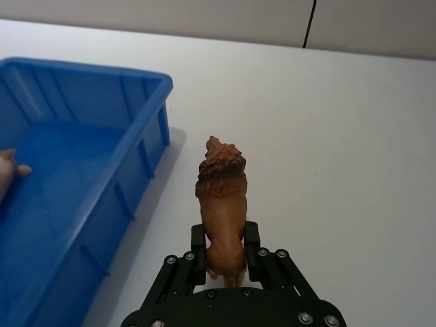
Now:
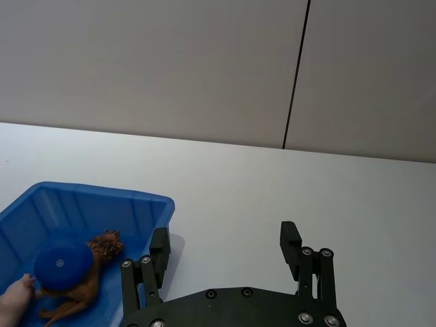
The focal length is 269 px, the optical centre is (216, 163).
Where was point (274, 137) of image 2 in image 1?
[293, 32]
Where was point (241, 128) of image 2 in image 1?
[255, 20]
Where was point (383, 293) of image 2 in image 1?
[415, 189]
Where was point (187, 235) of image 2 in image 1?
[189, 129]
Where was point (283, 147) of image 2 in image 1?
[304, 46]
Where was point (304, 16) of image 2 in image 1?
out of view
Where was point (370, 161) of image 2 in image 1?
[408, 60]
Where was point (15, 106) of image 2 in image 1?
out of view
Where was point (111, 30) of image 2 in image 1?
out of view
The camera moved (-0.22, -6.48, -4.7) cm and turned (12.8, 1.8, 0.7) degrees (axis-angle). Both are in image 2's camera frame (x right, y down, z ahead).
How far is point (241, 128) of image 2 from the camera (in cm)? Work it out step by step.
Match in image 1: (255, 20)
Lens distortion: small
Corrected for the turn = (255, 20) rotated by (-12.8, -1.8, -0.7) degrees = (242, 90)
Parallax in y = 90 - 128 = -38 px
Pixels from centre = 90 - 163 = -73 px
Depth = (focal length · move down - pixels from centre · move ahead) / parallax = (269 · (-6.48) - (-73) · (-4.7)) / (-38) = (-1743.12 - 343.1) / (-38) = -2086.22 / (-38) = 54.9 cm
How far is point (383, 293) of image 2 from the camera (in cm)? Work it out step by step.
Match in image 1: (415, 189)
Lens distortion: small
Corrected for the turn = (415, 189) rotated by (-12.8, -1.8, -0.7) degrees = (412, 248)
Parallax in y = 248 - 293 = -45 px
Pixels from centre = 248 - 163 = 85 px
Depth = (focal length · move down - pixels from centre · move ahead) / parallax = (269 · (-6.48) - 85 · (-4.7)) / (-45) = (-1743.12 - (-399.5)) / (-45) = -1343.62 / (-45) = 29.9 cm
